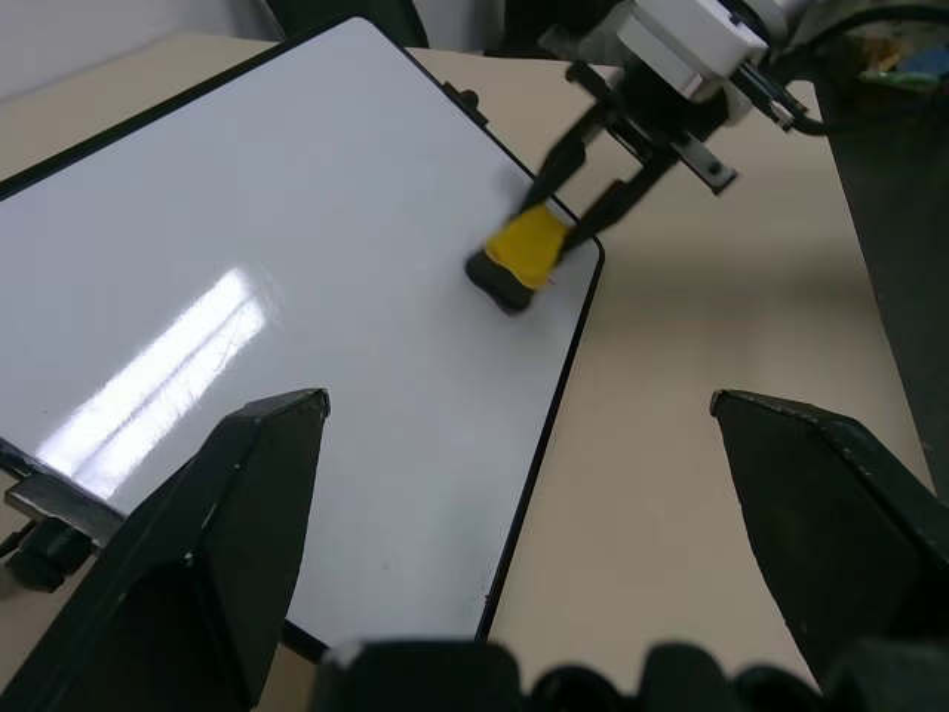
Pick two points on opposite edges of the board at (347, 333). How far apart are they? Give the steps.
Actual span: about 19.8 cm
Edge pixels: (66, 162), (540, 450)
Span in pixels = sqrt((540 - 66)^2 + (450 - 162)^2) = 555 px
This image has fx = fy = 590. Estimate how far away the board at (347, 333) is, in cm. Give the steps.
Depth = focal length * actual span / span in pixels = 590 * 19.8 / 555 = 21.0 cm
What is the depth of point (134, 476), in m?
0.153
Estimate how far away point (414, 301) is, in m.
0.246
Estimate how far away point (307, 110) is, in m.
0.256
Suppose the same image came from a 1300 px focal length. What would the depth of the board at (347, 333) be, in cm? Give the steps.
Depth = focal length * actual span / span in pixels = 1300 * 19.8 / 555 = 46.4 cm
